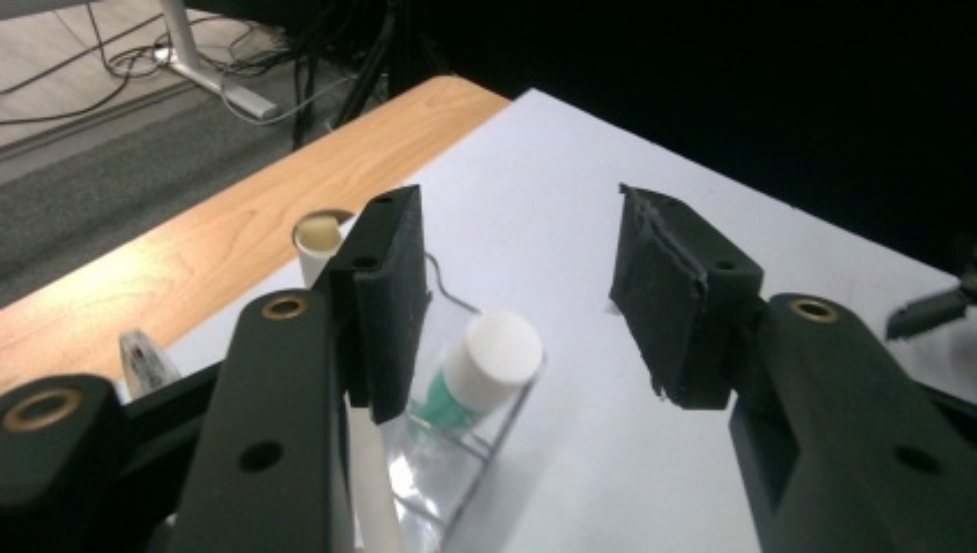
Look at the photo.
Prompt: Any idea how wide the white cap located at (494, 362) is?
Response: 0.026 m.

Prompt: What depth would a depth sensor at the camera report for the white cap located at (494, 362)?
Response: 0.168 m.

Prompt: How long is the white cap located at (494, 362) in actual size?
Response: 0.038 m.

